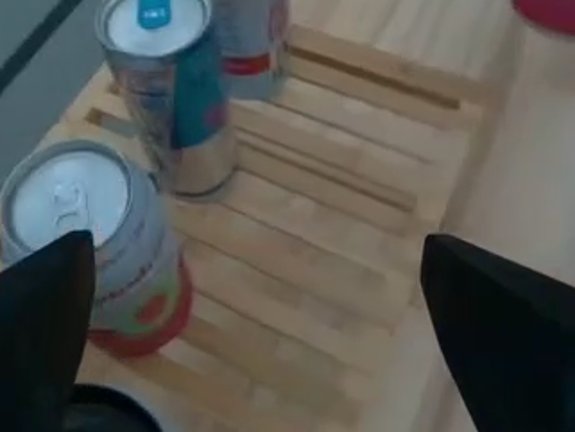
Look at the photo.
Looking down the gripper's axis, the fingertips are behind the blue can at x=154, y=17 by 0.16 metres.
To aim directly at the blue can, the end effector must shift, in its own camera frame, up.
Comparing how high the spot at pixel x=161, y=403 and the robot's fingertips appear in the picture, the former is lower.
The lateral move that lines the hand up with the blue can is 0.04 metres left.
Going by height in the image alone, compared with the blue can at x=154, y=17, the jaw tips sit lower.
